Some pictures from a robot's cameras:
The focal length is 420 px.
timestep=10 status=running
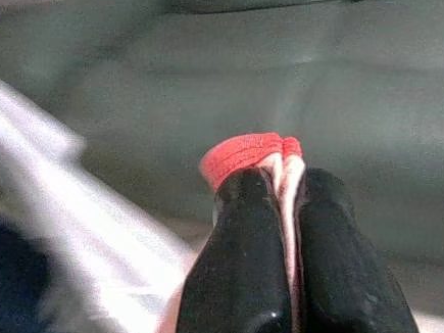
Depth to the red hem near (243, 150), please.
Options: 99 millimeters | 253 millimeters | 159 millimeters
99 millimeters
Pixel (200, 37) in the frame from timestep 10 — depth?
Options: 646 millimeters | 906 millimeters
906 millimeters
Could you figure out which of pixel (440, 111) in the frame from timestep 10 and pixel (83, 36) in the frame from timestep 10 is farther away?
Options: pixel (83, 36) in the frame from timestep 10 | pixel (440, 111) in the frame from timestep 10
pixel (83, 36) in the frame from timestep 10
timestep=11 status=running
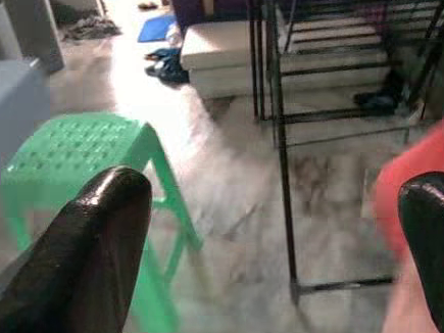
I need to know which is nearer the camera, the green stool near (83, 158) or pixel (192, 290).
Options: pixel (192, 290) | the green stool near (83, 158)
the green stool near (83, 158)
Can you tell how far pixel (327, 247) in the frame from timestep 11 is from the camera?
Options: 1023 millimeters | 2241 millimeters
1023 millimeters
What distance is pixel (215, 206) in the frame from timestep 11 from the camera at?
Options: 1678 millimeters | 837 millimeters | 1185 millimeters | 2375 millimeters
1185 millimeters
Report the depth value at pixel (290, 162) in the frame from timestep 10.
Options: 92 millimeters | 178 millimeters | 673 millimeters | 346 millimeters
92 millimeters
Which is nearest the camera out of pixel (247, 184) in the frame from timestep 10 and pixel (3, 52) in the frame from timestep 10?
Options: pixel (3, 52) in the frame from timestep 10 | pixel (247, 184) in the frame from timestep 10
pixel (247, 184) in the frame from timestep 10
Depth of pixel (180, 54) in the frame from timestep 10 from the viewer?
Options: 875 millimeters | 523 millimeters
875 millimeters
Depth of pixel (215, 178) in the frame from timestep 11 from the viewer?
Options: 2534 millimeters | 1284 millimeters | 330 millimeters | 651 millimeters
1284 millimeters
